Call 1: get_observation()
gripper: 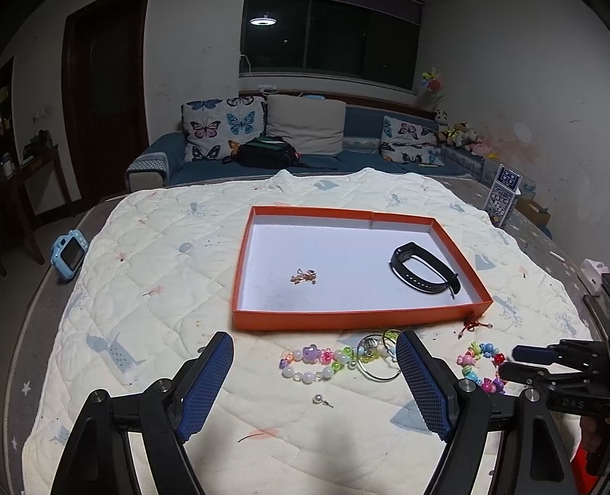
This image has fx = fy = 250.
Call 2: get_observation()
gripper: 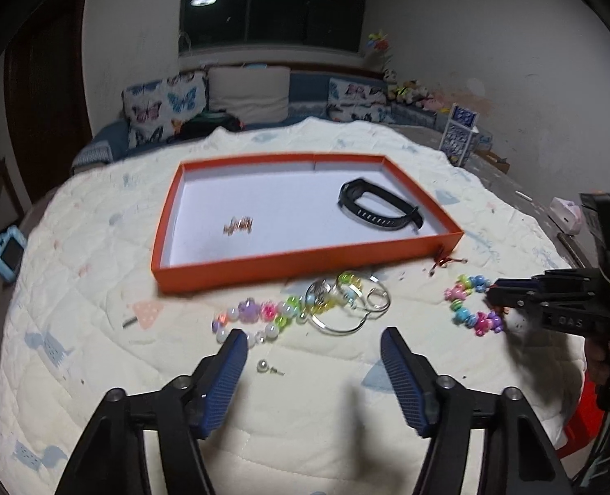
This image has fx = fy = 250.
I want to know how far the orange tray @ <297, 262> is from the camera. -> 7.7 inches
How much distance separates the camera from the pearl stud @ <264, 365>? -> 5.9 inches
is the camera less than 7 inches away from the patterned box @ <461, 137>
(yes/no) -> no
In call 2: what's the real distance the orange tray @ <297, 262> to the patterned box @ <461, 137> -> 18.9 inches
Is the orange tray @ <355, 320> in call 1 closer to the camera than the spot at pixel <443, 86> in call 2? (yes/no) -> yes
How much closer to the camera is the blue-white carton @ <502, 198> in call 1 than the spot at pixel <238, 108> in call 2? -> 44.8 inches
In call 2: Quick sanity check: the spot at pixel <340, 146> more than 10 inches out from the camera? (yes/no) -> yes
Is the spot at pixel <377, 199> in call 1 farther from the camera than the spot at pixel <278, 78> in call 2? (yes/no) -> no
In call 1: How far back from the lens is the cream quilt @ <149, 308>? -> 9.4 inches
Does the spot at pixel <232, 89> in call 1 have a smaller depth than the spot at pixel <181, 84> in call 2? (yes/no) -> no
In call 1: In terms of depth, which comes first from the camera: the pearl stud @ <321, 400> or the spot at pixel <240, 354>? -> the pearl stud @ <321, 400>
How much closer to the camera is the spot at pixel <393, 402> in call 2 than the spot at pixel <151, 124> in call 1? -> 58.5 inches
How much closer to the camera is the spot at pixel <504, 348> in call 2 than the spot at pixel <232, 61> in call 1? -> 53.7 inches
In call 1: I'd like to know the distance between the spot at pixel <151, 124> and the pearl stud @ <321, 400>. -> 88.7 inches
